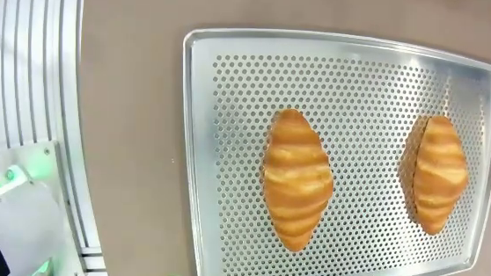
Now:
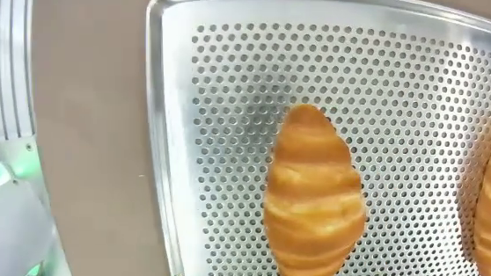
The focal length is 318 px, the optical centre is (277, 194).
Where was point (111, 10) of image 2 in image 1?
[152, 40]
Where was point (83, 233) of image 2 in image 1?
[118, 211]
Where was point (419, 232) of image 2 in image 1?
[372, 199]
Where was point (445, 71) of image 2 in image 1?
[383, 83]
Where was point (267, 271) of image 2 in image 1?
[265, 232]
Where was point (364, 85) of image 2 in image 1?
[327, 96]
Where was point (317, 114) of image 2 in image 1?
[298, 114]
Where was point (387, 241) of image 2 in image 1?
[349, 206]
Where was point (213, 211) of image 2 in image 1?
[226, 186]
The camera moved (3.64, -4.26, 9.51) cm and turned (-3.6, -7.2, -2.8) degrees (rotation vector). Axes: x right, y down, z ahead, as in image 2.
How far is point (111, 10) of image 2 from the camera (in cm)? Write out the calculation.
In image 1: (152, 40)
Lens distortion: too large to triangulate
Depth ≈ 17.5 cm
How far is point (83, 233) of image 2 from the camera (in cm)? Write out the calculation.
In image 1: (118, 211)
Lens distortion: too large to triangulate
Depth ≈ 23.8 cm
